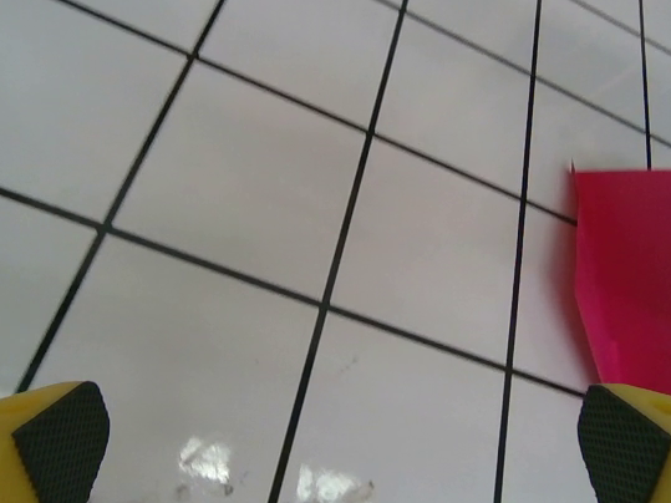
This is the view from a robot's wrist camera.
Q1. Is the target, the creased magenta-pink paper plane, left or right of where the fingers are? Tell me briefly.
A1. That's right.

Q2. Along the approach vector, what's the offset from the TCP to the creased magenta-pink paper plane? No need to be exact. Tell me briefly.
A2. Approx. 138mm.

